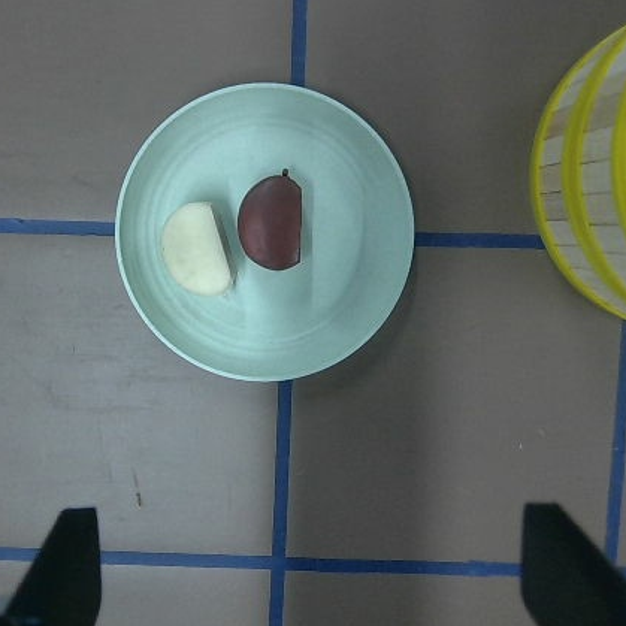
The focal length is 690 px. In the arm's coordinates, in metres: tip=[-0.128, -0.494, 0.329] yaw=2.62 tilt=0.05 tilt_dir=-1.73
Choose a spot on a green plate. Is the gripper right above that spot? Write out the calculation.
Green plate: pixel (283, 324)
Spot straight below the gripper: (277, 325)
Gap right in the picture ≈ 0.004 m
Gap up in the picture ≈ 0.000 m
Picture right, in the arm's axes = (cos(yaw), sin(yaw)) = (cos(2.62), sin(2.62)) = (-0.867, 0.498)
Picture up, in the arm's axes = (-sin(yaw), cos(yaw)) = (-0.498, -0.867)
Move = gap right × picture right + gap up × picture up = 0.004 × (-0.867, 0.498) + 0.000 × (-0.498, -0.867) = (-0.003, 0.002) m
New position = tip + move = (-0.128, -0.494) + (-0.003, 0.002) = (-0.131, -0.492) m
Distance to move = √((-0.003)² + 0.002²) = 0.004 m
Lined up (within 0.02 m)? 0.004 < 0.02, so yes
